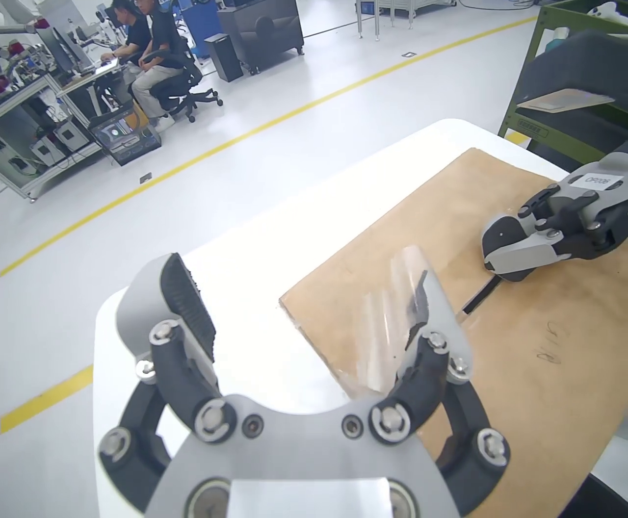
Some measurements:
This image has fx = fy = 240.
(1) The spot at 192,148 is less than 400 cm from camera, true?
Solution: yes
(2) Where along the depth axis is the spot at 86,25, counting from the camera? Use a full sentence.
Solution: The spot at 86,25 appears at a camera distance of 301 cm.
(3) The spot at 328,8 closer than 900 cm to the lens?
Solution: yes
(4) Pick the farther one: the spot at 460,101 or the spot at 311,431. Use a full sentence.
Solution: Between the spot at 311,431 and the spot at 460,101, the one that lies farther from the camera is the spot at 460,101.
